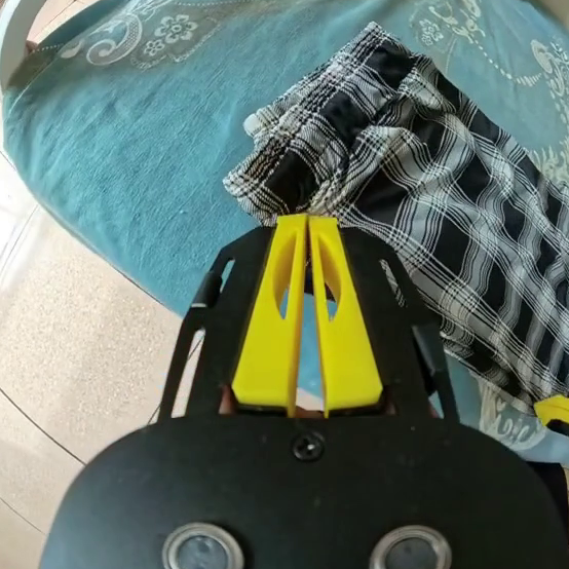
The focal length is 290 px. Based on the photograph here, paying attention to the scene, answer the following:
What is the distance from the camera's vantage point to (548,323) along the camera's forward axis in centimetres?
29.1

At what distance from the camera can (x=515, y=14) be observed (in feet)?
0.971

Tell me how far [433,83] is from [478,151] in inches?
3.81

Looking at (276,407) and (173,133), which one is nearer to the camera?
(276,407)

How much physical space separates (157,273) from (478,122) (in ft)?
1.221

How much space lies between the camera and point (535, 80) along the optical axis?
301 millimetres

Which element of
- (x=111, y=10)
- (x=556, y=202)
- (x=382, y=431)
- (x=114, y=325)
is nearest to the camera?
(x=382, y=431)

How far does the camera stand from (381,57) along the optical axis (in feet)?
0.634

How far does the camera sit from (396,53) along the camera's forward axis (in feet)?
0.639

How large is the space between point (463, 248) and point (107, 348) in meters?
0.919

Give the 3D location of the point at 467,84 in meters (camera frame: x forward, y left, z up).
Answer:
(0.272, -0.244, 0.256)

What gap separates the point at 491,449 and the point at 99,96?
1.054 ft

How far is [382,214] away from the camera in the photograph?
228 mm

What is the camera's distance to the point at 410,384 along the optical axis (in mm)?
67

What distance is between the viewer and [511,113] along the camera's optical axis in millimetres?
288

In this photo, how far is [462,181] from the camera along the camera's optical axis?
9.83 inches

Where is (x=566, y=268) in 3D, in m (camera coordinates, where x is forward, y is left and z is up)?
(0.293, -0.401, 0.001)

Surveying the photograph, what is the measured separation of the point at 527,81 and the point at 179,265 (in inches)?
23.30

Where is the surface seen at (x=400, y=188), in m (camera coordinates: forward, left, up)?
(0.231, -0.102, 0.082)

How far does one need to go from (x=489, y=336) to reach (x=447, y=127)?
0.224 m

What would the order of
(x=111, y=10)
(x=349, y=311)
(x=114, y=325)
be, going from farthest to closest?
(x=114, y=325) > (x=111, y=10) > (x=349, y=311)

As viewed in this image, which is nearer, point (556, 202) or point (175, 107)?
point (175, 107)

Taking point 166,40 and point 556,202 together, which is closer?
point 166,40
